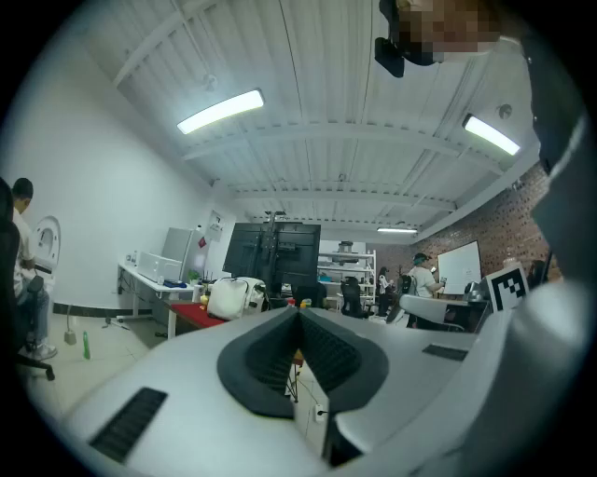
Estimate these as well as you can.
Q: Which of these is closer to the viewer: the spot at (409, 280) or the bag located at (229, 299)?
[a] the spot at (409, 280) [b] the bag located at (229, 299)
A: b
Q: how far the bag located at (229, 299) from the spot at (384, 189)
[a] 115 centimetres [b] 332 centimetres [c] 196 centimetres
A: b
Q: 200 centimetres: is the spot at (296, 207) farther than that from the camera?
[a] No [b] Yes
A: b
